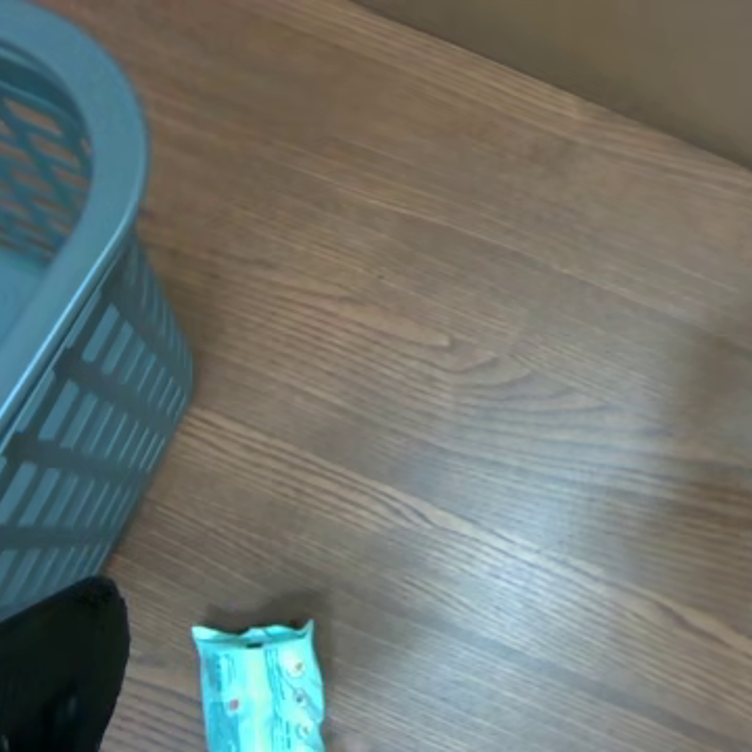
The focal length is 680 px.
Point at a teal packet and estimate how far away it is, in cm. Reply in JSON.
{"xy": [260, 671], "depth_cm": 41.1}
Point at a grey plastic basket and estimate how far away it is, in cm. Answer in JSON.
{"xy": [1, 368], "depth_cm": 21.4}
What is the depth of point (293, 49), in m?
0.57
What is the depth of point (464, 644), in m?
0.46
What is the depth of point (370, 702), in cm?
44.4
